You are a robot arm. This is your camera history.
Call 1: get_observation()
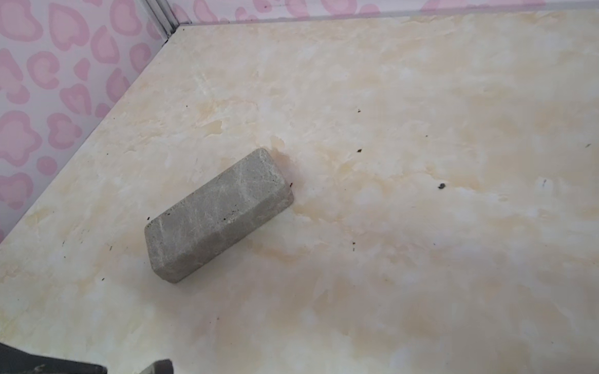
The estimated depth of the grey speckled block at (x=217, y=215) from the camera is 34 cm.
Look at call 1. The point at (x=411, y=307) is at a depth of 28 cm.
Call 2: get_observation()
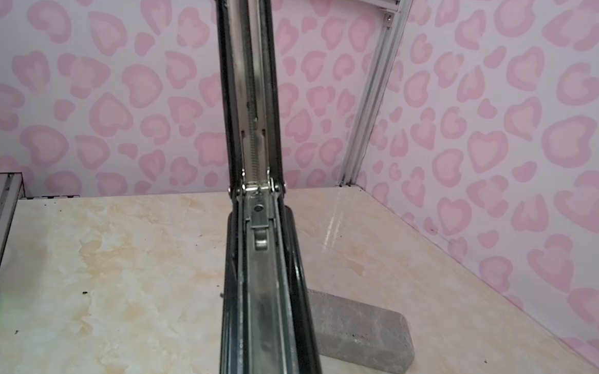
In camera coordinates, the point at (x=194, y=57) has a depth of 65 cm.
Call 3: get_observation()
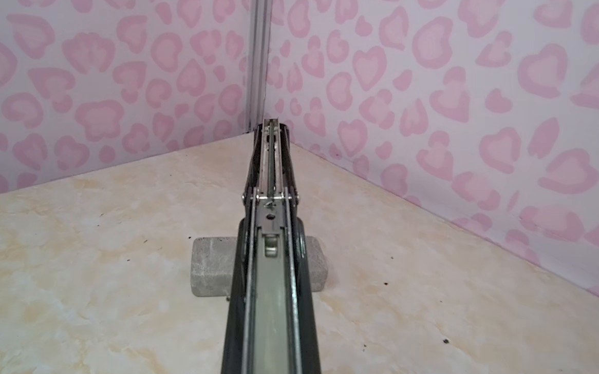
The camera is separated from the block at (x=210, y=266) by 38 cm.
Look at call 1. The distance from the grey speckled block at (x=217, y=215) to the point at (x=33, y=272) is 31 cm.
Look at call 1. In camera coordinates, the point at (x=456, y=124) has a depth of 36 cm.
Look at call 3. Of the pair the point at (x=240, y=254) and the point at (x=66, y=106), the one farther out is the point at (x=66, y=106).
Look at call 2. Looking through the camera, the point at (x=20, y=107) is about 54 cm away.
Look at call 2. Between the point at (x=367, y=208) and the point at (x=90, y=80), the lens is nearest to the point at (x=90, y=80).
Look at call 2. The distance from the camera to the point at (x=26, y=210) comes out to 49 cm.
